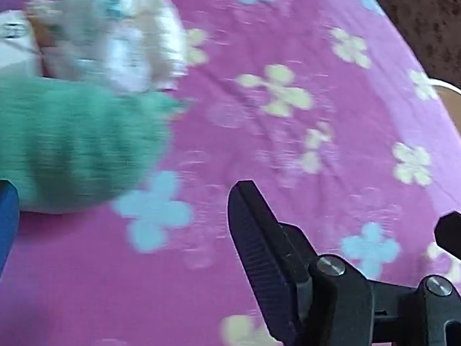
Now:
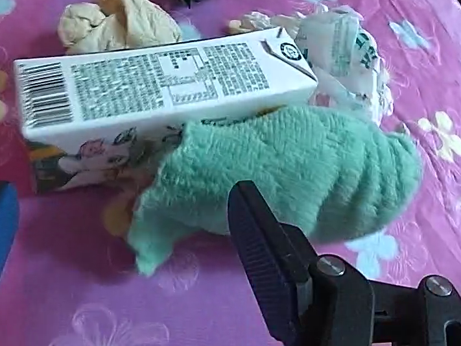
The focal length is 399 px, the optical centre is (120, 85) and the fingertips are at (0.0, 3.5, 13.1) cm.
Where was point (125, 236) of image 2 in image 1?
out of view
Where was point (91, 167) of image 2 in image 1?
out of view
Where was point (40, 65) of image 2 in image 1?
out of view
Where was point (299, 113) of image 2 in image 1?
out of view
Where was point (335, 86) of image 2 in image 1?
[71, 55]
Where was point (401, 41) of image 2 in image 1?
out of view
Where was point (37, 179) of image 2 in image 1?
out of view
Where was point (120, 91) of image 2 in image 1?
out of view
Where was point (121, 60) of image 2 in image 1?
out of view
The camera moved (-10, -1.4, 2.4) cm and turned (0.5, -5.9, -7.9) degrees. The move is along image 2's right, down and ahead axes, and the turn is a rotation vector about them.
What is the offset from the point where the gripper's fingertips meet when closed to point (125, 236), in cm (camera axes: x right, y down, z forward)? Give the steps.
In image 1: out of view, so can't triangulate
Depth by eye ≈ 15.6 cm
Right of the camera ≈ 0.2 cm
Down from the camera ≈ 6.2 cm
Offset = (right, down, depth) - fingertips = (0.2, 6.2, 15.6) - (0.0, 3.5, 13.1) = (0.2, 2.7, 2.5) cm
Is that point where the fingertips would close? no
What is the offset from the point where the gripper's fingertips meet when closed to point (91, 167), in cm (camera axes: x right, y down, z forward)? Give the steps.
In image 1: out of view, so can't triangulate
Depth by eye ≈ 14.9 cm
Right of the camera = (x - centre x) * depth / focal length = (91 - 120) * 14.9 / 399 = -1.1 cm
Down from the camera = (y - centre y) * depth / focal length = (167 - 85) * 14.9 / 399 = 3.1 cm
Offset = (right, down, depth) - fingertips = (-1.1, 3.1, 14.9) - (0.0, 3.5, 13.1) = (-1.1, -0.4, 1.8) cm
Is that point where the fingertips would close? no
